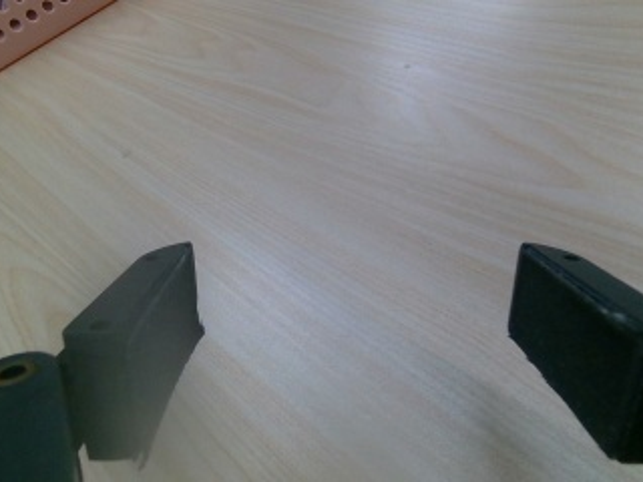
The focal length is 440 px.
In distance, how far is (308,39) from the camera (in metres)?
0.280

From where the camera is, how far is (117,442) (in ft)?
0.225

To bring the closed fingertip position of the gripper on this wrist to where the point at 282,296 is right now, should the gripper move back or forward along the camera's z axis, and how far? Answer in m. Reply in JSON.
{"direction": "forward", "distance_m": 0.056}

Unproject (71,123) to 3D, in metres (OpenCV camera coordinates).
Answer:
(-0.161, -0.076, 0.277)

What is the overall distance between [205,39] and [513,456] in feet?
1.013

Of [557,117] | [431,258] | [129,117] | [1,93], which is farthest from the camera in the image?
[1,93]

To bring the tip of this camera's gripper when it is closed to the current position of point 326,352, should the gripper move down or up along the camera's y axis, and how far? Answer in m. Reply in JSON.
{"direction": "down", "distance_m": 0.032}

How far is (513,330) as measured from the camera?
101 mm

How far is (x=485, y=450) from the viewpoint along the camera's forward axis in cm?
12.4

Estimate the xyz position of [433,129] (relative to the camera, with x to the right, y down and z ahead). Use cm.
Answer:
(5.2, -5.3, 20.7)

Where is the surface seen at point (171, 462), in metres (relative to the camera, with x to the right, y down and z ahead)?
(-0.048, 0.071, 0.139)

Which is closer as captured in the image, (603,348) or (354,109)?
(603,348)

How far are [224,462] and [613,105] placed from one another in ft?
0.699

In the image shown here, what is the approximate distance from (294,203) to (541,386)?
118 mm

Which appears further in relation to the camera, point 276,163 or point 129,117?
point 129,117

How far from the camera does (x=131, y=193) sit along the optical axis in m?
0.223

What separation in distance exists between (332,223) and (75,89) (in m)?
0.237

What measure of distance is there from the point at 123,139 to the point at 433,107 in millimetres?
176

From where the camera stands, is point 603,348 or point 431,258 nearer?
point 603,348

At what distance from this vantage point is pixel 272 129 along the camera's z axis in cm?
23.1

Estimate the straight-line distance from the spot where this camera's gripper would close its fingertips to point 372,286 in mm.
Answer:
53

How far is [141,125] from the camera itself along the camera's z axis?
0.259 m

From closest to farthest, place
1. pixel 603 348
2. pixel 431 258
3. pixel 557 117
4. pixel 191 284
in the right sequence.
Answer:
pixel 603 348, pixel 191 284, pixel 431 258, pixel 557 117

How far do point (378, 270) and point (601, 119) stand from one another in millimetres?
120

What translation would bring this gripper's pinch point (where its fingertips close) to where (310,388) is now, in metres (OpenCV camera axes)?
(-0.011, 0.043, 0.032)

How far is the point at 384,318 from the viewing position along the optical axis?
0.155 metres

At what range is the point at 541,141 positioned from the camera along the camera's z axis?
0.619 ft
